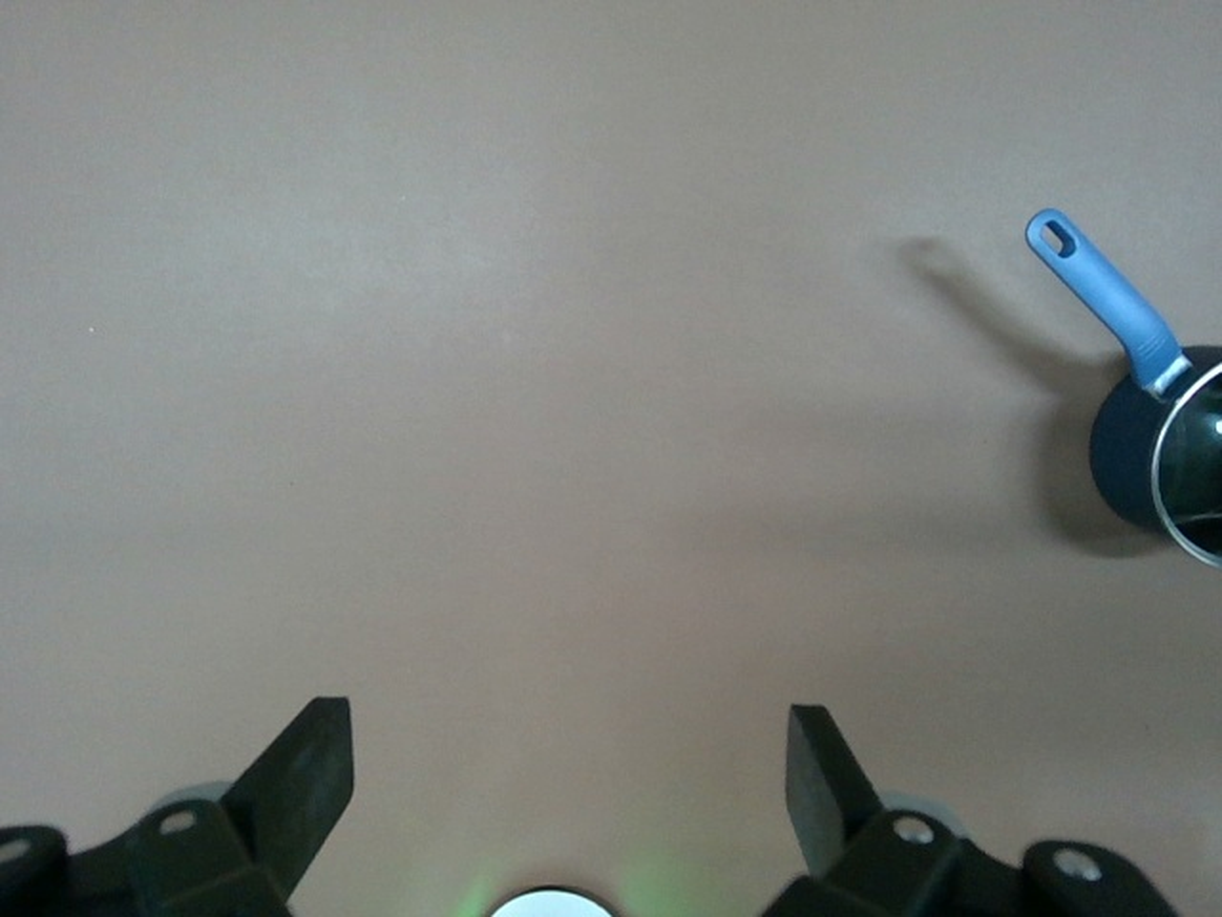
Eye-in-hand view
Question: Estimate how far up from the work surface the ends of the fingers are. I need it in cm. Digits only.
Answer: 47

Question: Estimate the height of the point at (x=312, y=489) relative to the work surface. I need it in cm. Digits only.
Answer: 0

